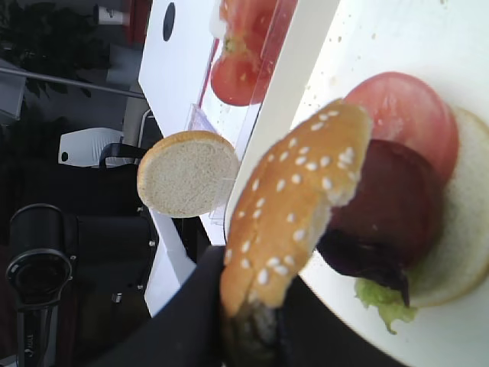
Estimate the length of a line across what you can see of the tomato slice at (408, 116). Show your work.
Real span ~ 5.4 cm
Edges: (358, 85), (458, 148)
Apparent span = sqrt((458 - 358)**2 + (148 - 85)**2) = 118 px
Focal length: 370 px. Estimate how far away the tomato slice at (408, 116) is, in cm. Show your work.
Distance from the camera = focal length * real span / apparent span = 370 * 5.4 / 118 = 16.9 cm
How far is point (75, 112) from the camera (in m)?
3.064
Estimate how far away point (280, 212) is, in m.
0.080
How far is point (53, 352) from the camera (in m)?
0.486
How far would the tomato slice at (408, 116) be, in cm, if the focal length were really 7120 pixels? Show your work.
Distance from the camera = focal length * real span / apparent span = 7120 * 5.4 / 118 = 325.8 cm
